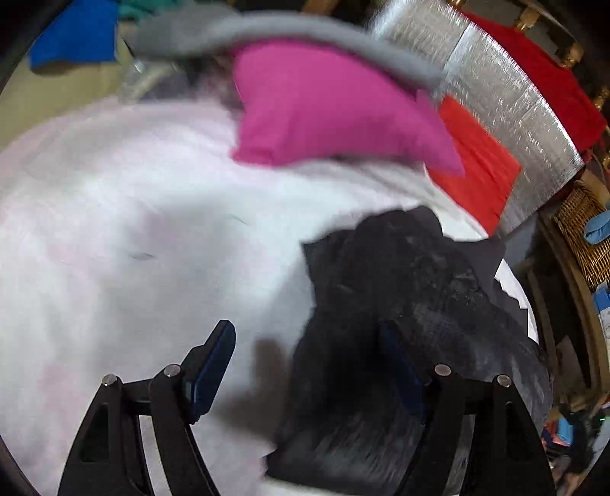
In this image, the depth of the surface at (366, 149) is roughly 28.0 cm.
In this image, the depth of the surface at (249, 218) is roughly 17.6 cm.
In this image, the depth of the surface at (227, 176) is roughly 19.2 cm.
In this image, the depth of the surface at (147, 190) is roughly 15.2 cm.
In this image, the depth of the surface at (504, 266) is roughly 45.4 cm.
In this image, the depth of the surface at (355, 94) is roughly 21.8 cm.
